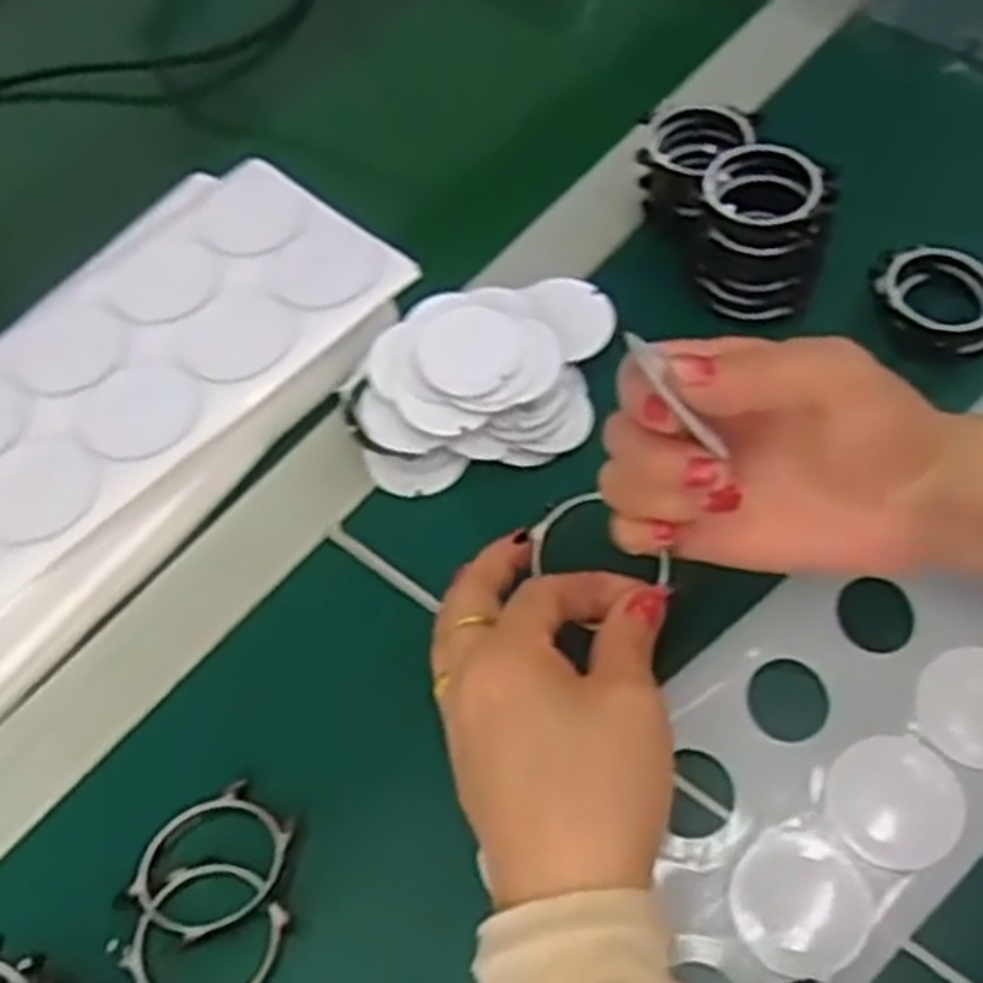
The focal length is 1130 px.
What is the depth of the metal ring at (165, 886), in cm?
36.2
